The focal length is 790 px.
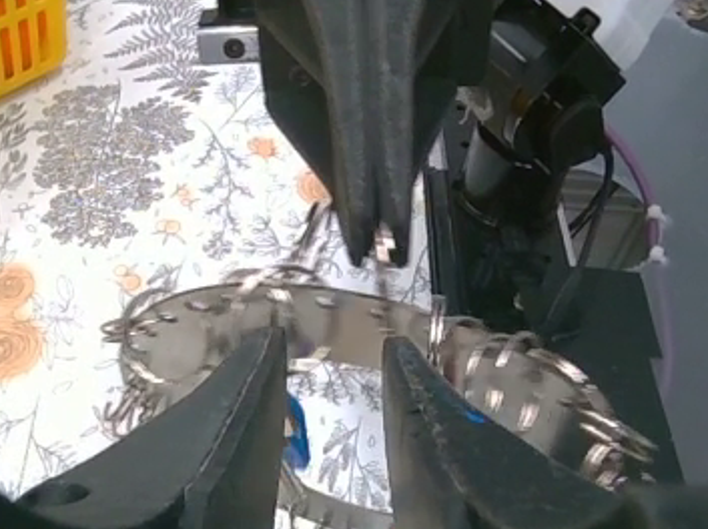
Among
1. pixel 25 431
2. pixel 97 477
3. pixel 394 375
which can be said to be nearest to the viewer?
pixel 97 477

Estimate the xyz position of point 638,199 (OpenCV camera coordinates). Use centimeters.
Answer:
(19.3, -4.4, 53.5)

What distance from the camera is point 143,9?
625 millimetres

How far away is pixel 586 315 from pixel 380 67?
1.147ft

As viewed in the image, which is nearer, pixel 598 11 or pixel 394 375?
pixel 394 375

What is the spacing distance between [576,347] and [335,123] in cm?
33.6

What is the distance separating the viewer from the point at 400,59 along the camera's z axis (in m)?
0.151

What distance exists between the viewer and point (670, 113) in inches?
23.96

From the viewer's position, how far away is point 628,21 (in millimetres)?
392

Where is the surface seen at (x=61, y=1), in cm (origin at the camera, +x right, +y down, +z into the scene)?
(-19.7, -17.7, 52.1)

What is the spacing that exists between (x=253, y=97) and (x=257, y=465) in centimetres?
50.2

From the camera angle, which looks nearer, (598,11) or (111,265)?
(598,11)

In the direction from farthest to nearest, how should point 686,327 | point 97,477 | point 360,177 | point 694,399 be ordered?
point 686,327 → point 694,399 → point 360,177 → point 97,477

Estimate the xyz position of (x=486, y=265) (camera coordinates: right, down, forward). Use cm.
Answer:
(8.0, 0.0, 47.8)

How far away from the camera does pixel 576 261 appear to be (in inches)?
19.56

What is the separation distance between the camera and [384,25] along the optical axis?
0.498 feet

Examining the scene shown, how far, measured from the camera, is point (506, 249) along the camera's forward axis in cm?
48.6

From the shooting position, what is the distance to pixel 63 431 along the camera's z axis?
38.7 centimetres

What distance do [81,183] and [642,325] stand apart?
35.6 cm

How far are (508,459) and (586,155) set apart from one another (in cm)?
38.3

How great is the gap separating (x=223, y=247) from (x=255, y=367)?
14.17 inches

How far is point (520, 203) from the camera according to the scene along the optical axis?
481mm

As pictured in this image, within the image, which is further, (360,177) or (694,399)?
(694,399)
